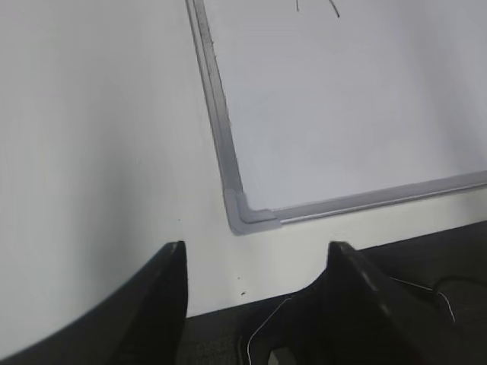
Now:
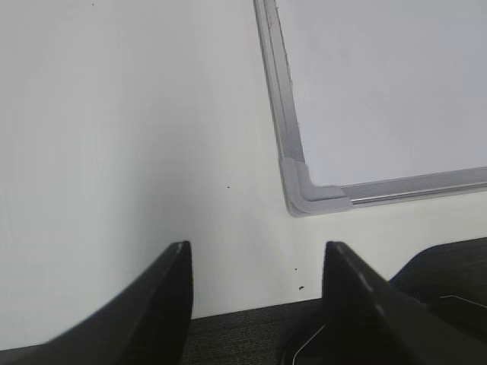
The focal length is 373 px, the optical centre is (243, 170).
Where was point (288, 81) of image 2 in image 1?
[227, 121]
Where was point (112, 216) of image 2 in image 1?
[79, 245]
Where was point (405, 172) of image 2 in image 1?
[322, 195]
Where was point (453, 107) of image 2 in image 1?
[359, 141]
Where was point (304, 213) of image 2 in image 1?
[243, 233]
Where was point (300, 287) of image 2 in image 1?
[242, 293]
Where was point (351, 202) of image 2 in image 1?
[281, 223]
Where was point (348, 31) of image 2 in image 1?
[275, 77]
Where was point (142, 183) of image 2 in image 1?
[104, 215]
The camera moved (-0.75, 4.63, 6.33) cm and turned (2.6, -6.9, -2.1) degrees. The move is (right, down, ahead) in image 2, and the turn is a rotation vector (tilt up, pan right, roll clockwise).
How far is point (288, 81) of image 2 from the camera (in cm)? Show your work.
Match in image 1: (227, 121)
Lens distortion: small
Without the rotation = (227, 121) rotated by (-2.6, 6.9, 2.1) degrees = (273, 138)
Shift in y = 138 - 81 = 57 px
Pixels from centre = 138 - 170 = -32 px
Depth = (focal length · move down - pixels from centre · move ahead) / shift = (373 · 4.63 - (-32) · 6.33) / 57 = (1726.99 - (-202.56)) / 57 = 1929.55 / 57 = 33.9 cm
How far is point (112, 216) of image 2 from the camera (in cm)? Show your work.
Match in image 1: (79, 245)
Lens distortion: small
Without the rotation = (79, 245) rotated by (-2.6, 6.9, 2.1) degrees = (126, 254)
Shift in y = 254 - 216 = 38 px
Pixels from centre = 254 - 170 = 84 px
Depth = (focal length · move down - pixels from centre · move ahead) / shift = (373 · 4.63 - 84 · 6.33) / 38 = (1726.99 - 531.72) / 38 = 1195.27 / 38 = 31.5 cm
